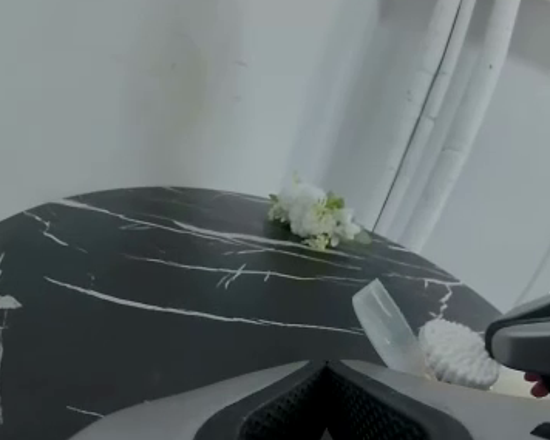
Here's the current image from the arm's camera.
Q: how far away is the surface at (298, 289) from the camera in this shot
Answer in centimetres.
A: Around 24.8cm
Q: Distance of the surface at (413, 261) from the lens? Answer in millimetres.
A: Around 421mm
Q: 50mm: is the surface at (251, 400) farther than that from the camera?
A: Yes
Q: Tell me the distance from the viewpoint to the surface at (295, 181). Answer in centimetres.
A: Around 41.4cm
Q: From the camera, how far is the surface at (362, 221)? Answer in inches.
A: Around 30.3in
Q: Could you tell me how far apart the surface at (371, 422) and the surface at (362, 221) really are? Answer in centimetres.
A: Around 76.4cm
